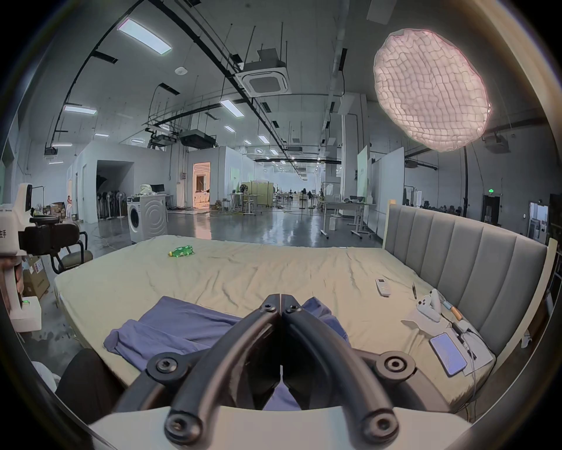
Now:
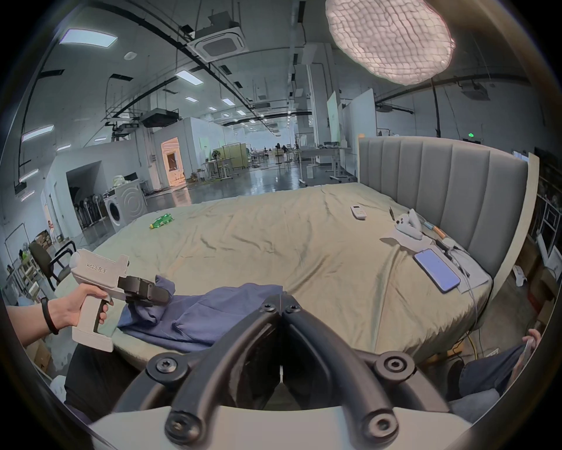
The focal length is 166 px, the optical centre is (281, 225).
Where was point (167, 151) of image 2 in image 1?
[197, 173]
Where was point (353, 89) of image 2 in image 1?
[382, 142]
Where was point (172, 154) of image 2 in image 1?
[202, 176]
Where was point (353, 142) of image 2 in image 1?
[379, 200]
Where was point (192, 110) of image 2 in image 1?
[229, 139]
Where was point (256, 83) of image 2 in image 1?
[292, 125]
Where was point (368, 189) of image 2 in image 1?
[393, 258]
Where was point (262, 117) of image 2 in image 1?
[292, 159]
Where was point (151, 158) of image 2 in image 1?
[181, 175]
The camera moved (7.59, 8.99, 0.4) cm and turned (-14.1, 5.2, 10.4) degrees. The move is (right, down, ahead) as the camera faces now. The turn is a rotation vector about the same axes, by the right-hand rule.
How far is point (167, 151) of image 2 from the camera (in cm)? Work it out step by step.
Match in image 1: (197, 173)
Lens distortion: too large to triangulate
Estimated depth ≈ 611.9 cm
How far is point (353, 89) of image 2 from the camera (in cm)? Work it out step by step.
Match in image 1: (382, 142)
Lens distortion: too large to triangulate
Estimated depth ≈ 519.6 cm
